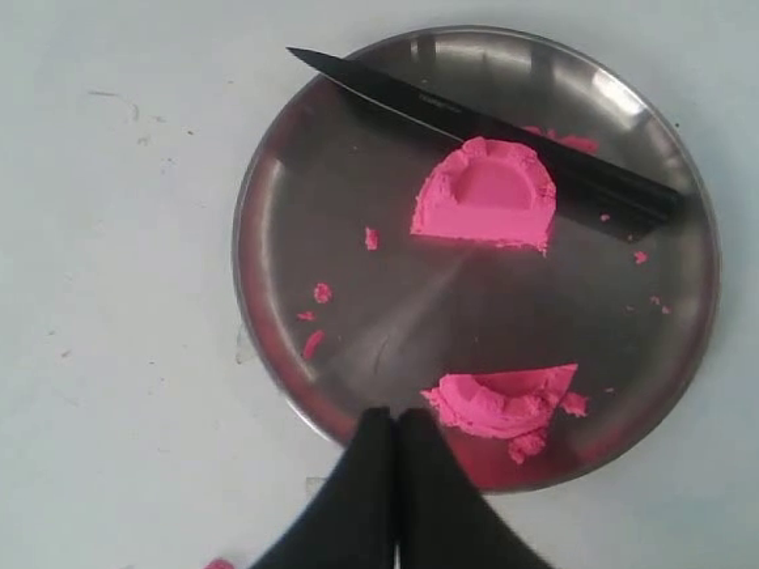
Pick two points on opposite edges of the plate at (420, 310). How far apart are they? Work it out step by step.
Real size ≈ 25.9 cm
Edges: (246, 176), (709, 327)
Size in pixels = √((709 − 246)² + (327 − 176)²) = 487 px
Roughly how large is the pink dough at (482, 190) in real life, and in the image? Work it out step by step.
Real size ≈ 7.0 cm
Edges: (425, 183), (554, 200)
Size in pixels = √((554 − 425)² + (200 − 183)²) = 130 px
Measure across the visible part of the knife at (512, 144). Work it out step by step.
Real size ≈ 23.2 cm
Edges: (294, 54), (672, 210)
Size in pixels = √((672 − 294)² + (210 − 54)²) = 409 px
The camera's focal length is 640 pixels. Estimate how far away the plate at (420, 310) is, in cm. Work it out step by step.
Depth = focal length × real size ÷ size in pixels = 640 × 25.9 ÷ 487 = 34.0 cm
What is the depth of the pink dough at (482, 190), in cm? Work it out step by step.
Depth = focal length × real size ÷ size in pixels = 640 × 7.0 ÷ 130 = 34.5 cm
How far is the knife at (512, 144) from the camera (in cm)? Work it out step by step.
Depth = focal length × real size ÷ size in pixels = 640 × 23.2 ÷ 409 = 36.3 cm
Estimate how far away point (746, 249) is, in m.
0.365
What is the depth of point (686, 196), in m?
0.361
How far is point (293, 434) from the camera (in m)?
0.332
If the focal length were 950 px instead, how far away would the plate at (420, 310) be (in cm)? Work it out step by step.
Depth = focal length × real size ÷ size in pixels = 950 × 25.9 ÷ 487 = 50.5 cm
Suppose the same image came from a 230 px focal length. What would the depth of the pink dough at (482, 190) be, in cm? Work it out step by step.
Depth = focal length × real size ÷ size in pixels = 230 × 7.0 ÷ 130 = 12.4 cm
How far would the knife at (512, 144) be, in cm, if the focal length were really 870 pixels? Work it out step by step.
Depth = focal length × real size ÷ size in pixels = 870 × 23.2 ÷ 409 = 49.3 cm
